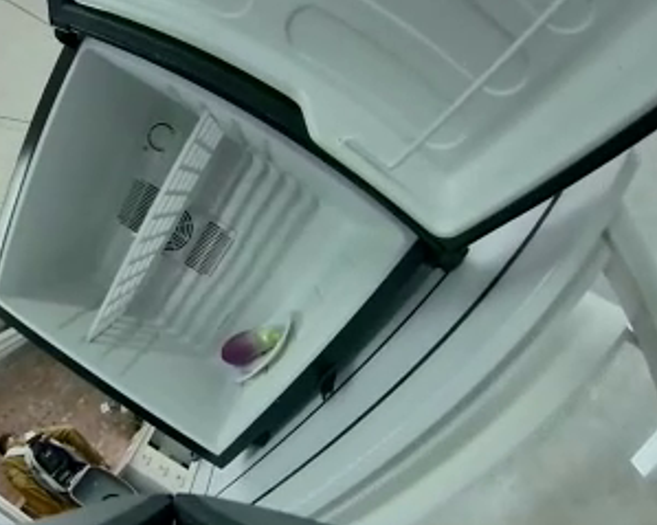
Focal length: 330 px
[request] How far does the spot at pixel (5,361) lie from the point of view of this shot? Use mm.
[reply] About 2281 millimeters.
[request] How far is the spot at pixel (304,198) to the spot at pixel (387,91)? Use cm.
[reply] About 32.4 centimeters.
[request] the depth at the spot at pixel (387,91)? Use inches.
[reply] About 10.1 inches.
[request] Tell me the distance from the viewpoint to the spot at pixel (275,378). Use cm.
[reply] About 42.5 centimeters.
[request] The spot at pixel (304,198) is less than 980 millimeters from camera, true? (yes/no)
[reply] Yes.
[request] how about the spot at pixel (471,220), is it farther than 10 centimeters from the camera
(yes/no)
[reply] Yes.
